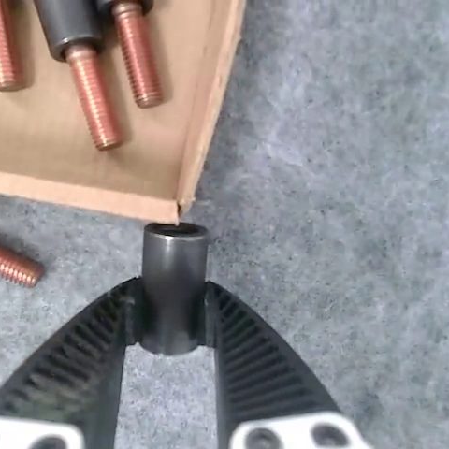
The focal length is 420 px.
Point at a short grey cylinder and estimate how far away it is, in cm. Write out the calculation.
Location: (175, 250)
Edge pixels: (170, 355), (176, 227)
Span in the image = √((176 − 170)² + (355 − 227)²) = 128 px
Physical span ≈ 3.6 cm
Depth = focal length × physical span ÷ span in the image = 420 × 3.6 ÷ 128 = 11.8 cm
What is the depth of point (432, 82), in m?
0.160
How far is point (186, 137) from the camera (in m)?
0.152
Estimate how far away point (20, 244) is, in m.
0.154
